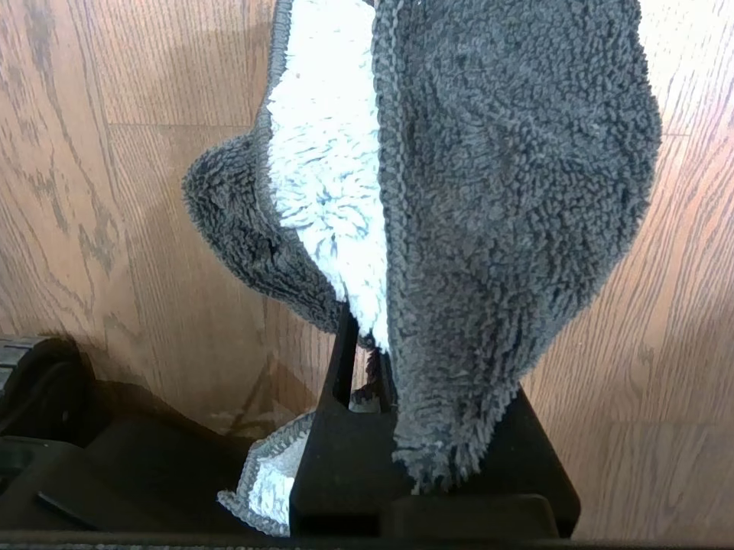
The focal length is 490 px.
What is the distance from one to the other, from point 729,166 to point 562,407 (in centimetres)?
28.7

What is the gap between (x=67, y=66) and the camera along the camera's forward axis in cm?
40.8

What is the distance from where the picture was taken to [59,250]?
1.554 feet

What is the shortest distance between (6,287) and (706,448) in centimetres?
79.9

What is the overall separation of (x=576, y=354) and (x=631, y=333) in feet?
0.199

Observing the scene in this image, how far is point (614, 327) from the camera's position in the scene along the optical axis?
0.500 m

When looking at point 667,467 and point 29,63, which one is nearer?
point 29,63

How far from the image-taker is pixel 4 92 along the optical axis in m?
0.417

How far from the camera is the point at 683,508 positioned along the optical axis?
0.620 meters

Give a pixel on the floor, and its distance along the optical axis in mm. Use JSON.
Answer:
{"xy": [732, 305], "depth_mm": 501}

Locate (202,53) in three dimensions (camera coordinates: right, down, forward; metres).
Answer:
(-0.135, -0.182, 0.403)

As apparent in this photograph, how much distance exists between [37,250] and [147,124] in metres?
0.174

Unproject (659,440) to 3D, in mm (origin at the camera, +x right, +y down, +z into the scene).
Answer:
(343, 194, 570)

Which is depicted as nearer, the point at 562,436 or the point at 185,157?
the point at 185,157

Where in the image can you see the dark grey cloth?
[502,190]

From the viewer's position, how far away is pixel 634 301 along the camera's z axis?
48.9 cm

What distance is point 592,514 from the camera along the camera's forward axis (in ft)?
2.004

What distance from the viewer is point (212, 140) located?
1.410 ft

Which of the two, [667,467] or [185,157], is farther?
[667,467]
